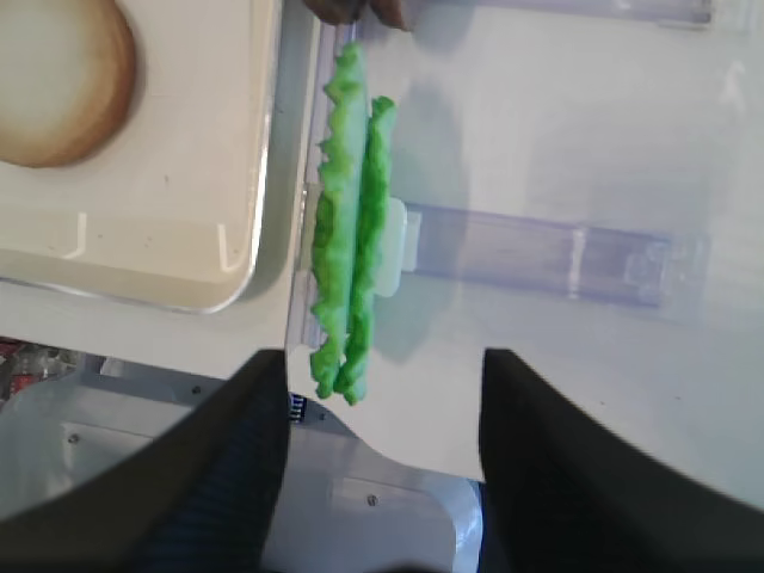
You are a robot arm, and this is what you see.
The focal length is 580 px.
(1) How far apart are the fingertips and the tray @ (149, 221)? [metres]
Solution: 0.214
